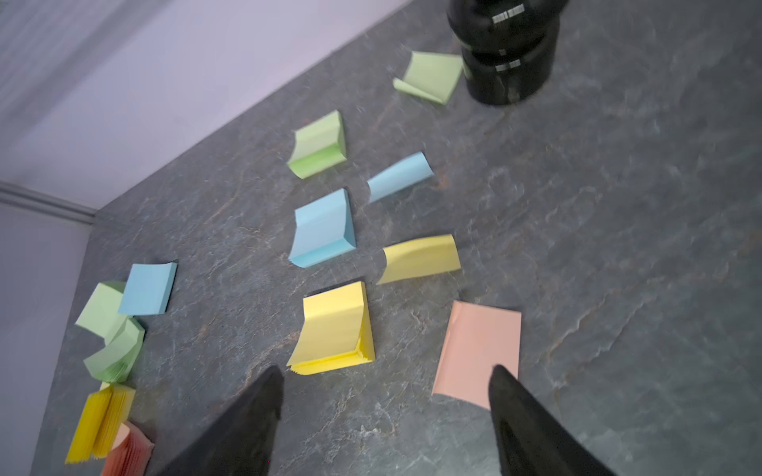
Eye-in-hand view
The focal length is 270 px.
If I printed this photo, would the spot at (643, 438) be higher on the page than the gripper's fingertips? no
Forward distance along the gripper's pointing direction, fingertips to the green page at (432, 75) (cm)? 33.4 cm
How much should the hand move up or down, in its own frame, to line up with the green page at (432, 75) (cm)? 10.2 cm up
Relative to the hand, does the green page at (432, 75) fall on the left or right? right
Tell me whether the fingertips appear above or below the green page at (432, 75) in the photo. below
